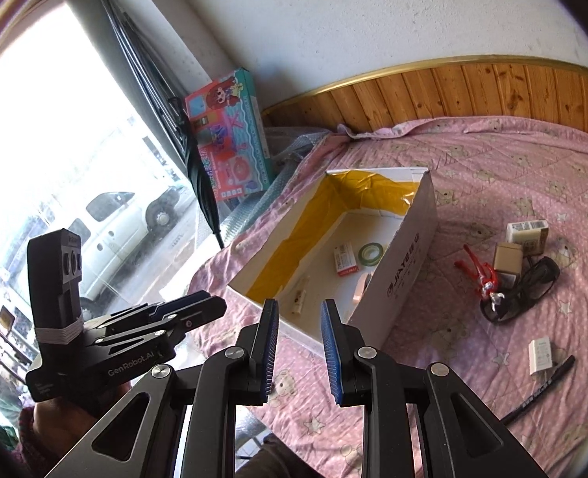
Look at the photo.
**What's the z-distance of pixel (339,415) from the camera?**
25.5 cm.

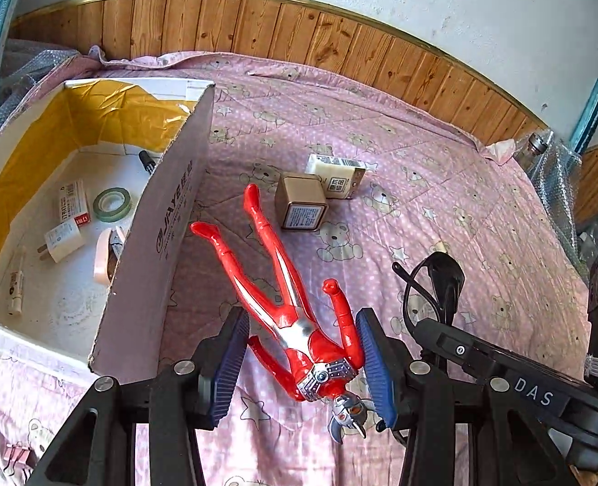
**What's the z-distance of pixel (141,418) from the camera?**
6.1 cm.

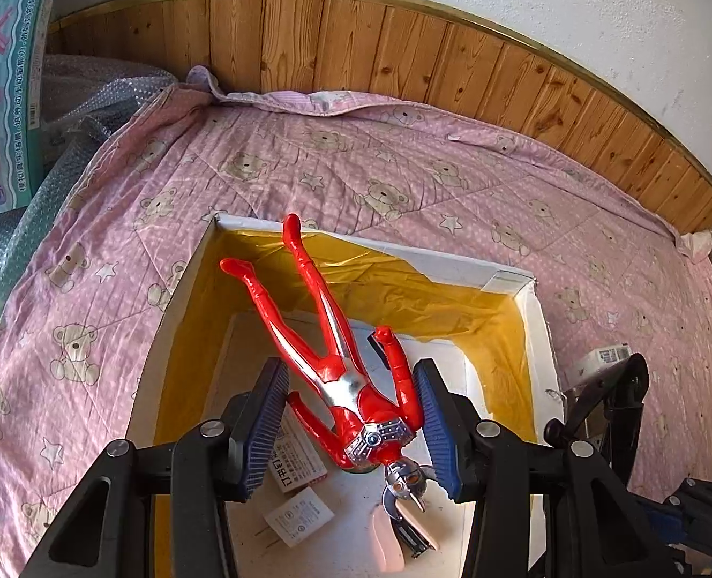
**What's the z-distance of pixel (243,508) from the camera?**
19.7 cm.

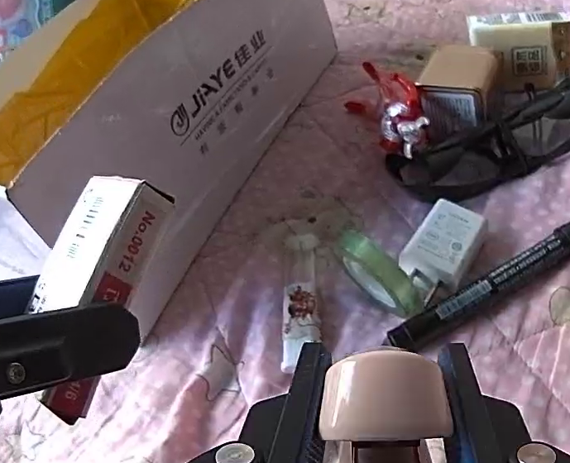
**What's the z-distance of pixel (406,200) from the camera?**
29.3 cm.

